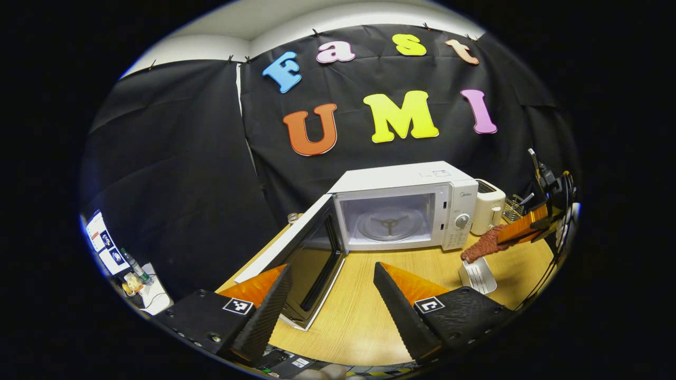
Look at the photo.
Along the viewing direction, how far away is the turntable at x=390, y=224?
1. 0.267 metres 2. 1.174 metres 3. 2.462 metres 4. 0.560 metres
4. 0.560 metres
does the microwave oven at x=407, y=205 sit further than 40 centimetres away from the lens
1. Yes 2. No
1. Yes
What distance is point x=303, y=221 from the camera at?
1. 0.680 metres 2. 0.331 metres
2. 0.331 metres
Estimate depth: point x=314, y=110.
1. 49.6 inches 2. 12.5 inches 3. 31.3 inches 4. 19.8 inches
3. 31.3 inches
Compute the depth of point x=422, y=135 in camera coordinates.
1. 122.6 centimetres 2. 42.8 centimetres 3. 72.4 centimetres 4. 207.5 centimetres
3. 72.4 centimetres
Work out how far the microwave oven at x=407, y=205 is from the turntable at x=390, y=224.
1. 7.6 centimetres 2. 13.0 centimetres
2. 13.0 centimetres
